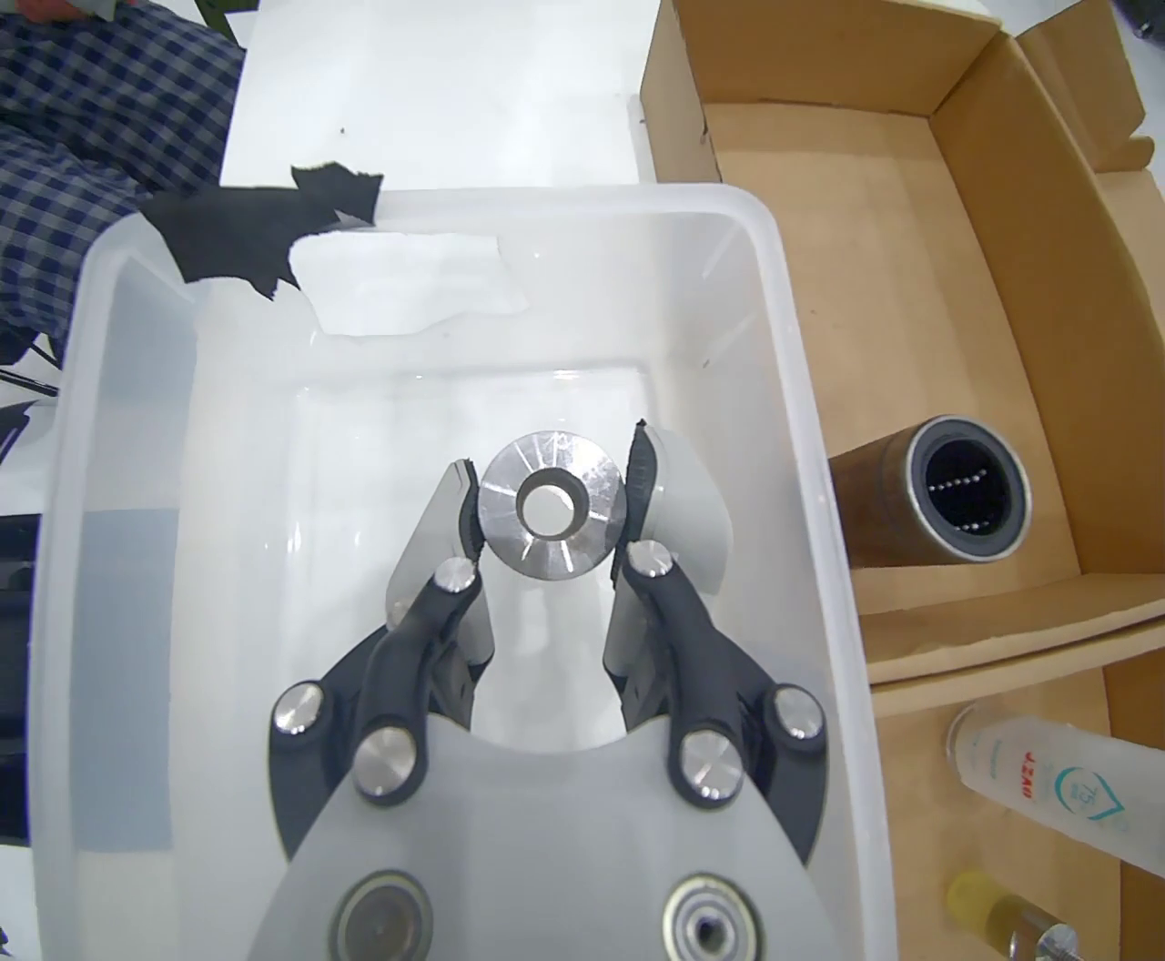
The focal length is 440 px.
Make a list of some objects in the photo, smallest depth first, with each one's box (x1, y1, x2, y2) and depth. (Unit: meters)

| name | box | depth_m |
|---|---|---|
| black tape piece | [141, 163, 382, 299] | 0.121 |
| white paper piece | [289, 230, 528, 336] | 0.144 |
| metal cylindrical bearing | [829, 416, 1031, 568] | 0.158 |
| translucent plastic bin | [32, 186, 897, 961] | 0.194 |

